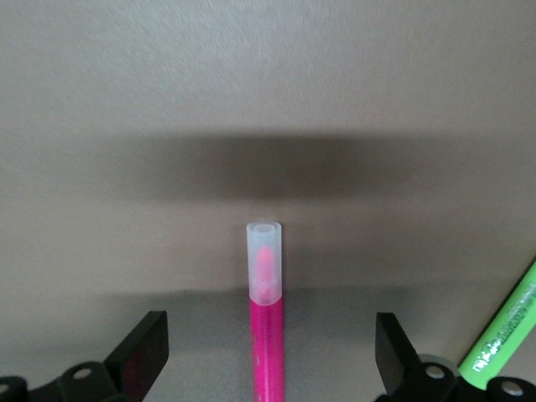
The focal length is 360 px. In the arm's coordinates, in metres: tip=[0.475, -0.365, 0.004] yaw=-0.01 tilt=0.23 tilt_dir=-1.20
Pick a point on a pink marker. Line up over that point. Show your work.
Pink marker: at (266, 324)
Spot straight below the gripper: (272, 317)
Error right in the picture ≈ -0.003 m
Error up in the picture ≈ -0.004 m
Picture right, in the arm's axes = (cos(yaw), sin(yaw)) = (cos(-0.01), sin(-0.01)) = (1.000, -0.010)
Picture up, in the arm's axes = (-sin(yaw), cos(yaw)) = (0.010, 1.000)
Move = error right · picture right + error up · picture up = -0.003 · (1.000, -0.010) + (-0.004) · (0.010, 1.000) = (-0.003, -0.004) m
Goal = tip + move = (0.475, -0.365) + (-0.003, -0.004) = (0.472, -0.369) m
Length of the move = √((-0.003)² + (-0.004)²) = 0.005 m
Lined up already (within 0.02 m)? 0.005 < 0.02, so yes
